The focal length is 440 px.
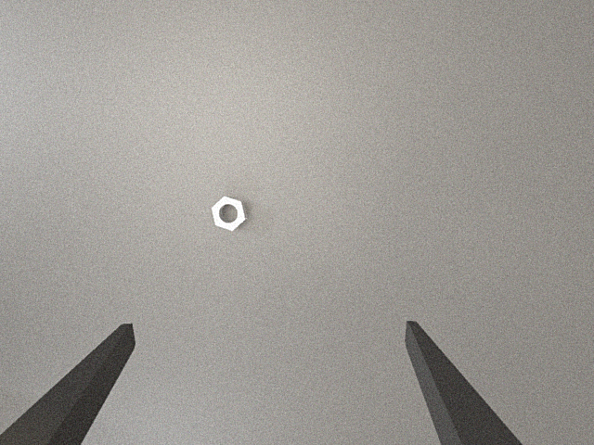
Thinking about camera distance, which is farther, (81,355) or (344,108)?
(81,355)

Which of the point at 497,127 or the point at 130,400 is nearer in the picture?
the point at 497,127

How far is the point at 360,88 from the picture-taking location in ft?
0.76

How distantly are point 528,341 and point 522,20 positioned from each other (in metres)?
0.17

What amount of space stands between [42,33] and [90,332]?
0.17m

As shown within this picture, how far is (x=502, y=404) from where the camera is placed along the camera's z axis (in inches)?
9.66

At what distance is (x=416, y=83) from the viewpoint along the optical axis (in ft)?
0.75

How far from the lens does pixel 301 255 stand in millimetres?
243

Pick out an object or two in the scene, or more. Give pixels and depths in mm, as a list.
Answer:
- nut [220,217]: 237 mm

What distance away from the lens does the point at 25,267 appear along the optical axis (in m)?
0.26

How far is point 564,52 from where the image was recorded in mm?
221

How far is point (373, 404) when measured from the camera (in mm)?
250

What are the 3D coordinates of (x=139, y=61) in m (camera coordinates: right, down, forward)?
(-0.085, -0.087, 0.236)

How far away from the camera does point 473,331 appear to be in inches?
9.51

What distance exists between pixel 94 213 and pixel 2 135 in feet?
0.22

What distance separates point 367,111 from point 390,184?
41 mm

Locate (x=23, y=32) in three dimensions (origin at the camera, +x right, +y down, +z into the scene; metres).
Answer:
(-0.149, -0.103, 0.239)
